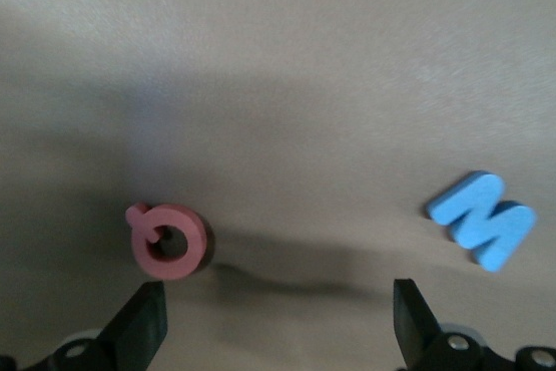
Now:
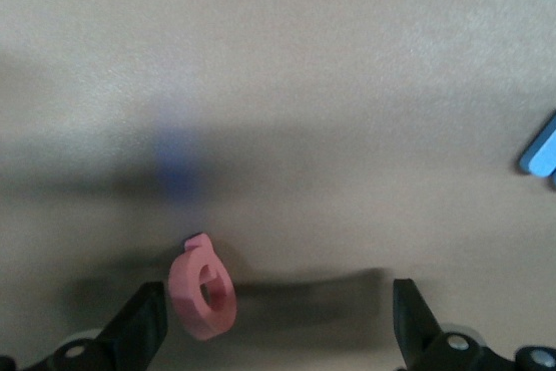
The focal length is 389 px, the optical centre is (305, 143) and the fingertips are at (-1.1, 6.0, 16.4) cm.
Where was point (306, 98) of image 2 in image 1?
[263, 93]
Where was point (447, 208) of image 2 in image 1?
[355, 226]
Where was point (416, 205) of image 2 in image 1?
[330, 215]
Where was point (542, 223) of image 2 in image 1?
[429, 263]
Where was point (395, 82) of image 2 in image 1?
[344, 104]
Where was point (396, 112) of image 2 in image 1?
[337, 130]
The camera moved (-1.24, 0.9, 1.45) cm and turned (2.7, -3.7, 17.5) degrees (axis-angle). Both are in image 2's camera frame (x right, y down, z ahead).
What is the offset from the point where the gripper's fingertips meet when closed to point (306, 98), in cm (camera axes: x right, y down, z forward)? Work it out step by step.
Match in image 1: (263, 93)
Lens distortion: small
Without the rotation = (263, 93) rotated by (-2.7, 3.7, -17.5) degrees = (278, 122)
Parallax in x = 278 - 306 = -28 px
Pixels from centre = 278 - 305 = -27 px
Depth = (focal length * move right - pixels from centre * move ahead) / parallax = (389 * (-1.24) - (-27) * 1.45) / (-28) = (-482.36 - (-39.15)) / (-28) = -443.21 / (-28) = 15.8 cm
Right of the camera = (x - centre x) * depth / focal length = (306 - 305) * 15.8 / 389 = 0.0 cm
Down from the camera = (y - centre y) * depth / focal length = (98 - 143) * 15.8 / 389 = -1.8 cm
Offset = (right, down, depth) - fingertips = (0.0, -1.8, 15.8) - (-1.1, 6.0, 16.4) = (1.1, -7.8, -0.6) cm
Between the fingers? no
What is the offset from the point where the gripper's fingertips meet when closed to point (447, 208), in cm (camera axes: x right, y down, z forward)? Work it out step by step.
Match in image 1: (355, 226)
Lens distortion: small
Without the rotation = (355, 226) rotated by (-2.7, 3.7, -17.5) degrees = (407, 223)
Parallax in x = 407 - 447 = -40 px
Pixels from centre = 407 - 305 = 102 px
Depth = (focal length * move right - pixels from centre * move ahead) / parallax = (389 * (-1.24) - 102 * 1.45) / (-40) = (-482.36 - 147.9) / (-40) = -630.26 / (-40) = 15.8 cm
Right of the camera = (x - centre x) * depth / focal length = (447 - 305) * 15.8 / 389 = 5.8 cm
Down from the camera = (y - centre y) * depth / focal length = (208 - 143) * 15.8 / 389 = 2.6 cm
Offset = (right, down, depth) - fingertips = (5.8, 2.6, 15.8) - (-1.1, 6.0, 16.4) = (6.9, -3.4, -0.6) cm
Between the fingers? no
